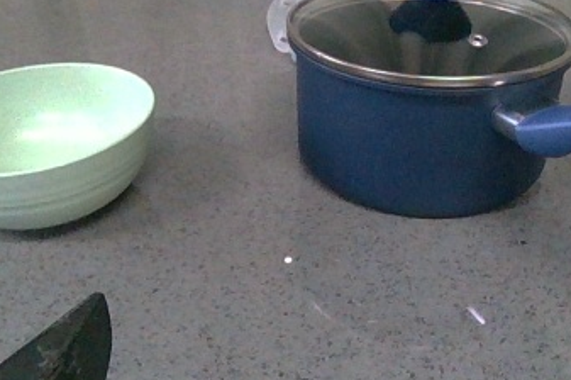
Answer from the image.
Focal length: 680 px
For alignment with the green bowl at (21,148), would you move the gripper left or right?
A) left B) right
A
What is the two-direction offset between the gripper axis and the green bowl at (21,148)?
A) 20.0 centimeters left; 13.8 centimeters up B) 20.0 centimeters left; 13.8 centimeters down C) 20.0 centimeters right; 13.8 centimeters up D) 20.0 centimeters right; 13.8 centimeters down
B
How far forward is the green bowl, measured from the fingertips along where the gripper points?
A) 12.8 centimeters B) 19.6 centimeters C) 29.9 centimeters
C
